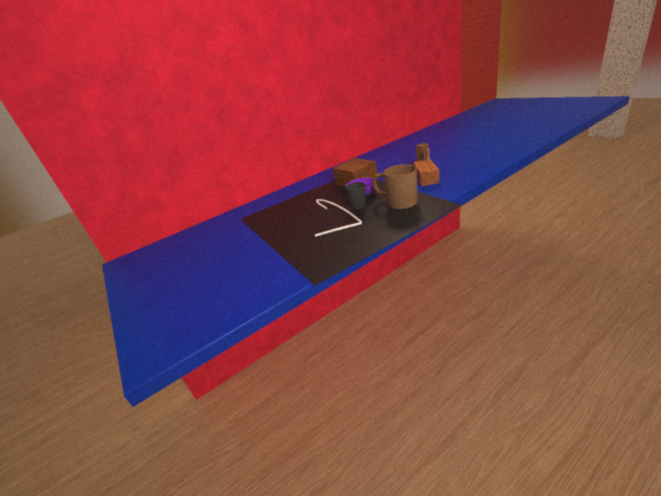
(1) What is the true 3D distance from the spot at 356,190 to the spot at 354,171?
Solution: About 0.15m.
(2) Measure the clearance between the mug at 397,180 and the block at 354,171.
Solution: About 0.11m.
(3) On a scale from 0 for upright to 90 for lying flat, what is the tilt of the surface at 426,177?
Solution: About 0°.
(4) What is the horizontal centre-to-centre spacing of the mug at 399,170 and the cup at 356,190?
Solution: About 0.11m.
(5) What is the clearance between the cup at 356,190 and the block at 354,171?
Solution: About 0.09m.
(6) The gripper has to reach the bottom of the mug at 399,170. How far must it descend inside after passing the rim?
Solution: About 0.08m.
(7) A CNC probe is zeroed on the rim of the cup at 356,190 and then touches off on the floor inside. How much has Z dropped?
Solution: About 0.05m.
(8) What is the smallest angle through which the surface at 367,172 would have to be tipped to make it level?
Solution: About 89°.
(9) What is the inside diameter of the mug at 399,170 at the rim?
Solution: About 0.07m.
